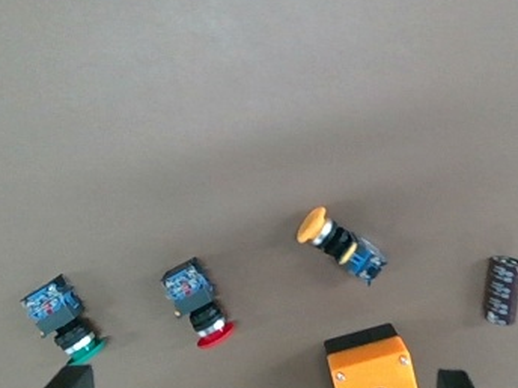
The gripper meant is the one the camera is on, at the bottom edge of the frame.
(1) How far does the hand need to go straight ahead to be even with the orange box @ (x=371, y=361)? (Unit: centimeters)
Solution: 33.9
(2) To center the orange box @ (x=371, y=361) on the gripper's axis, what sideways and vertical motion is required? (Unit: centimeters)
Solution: 6.9 to the right; 15.0 down
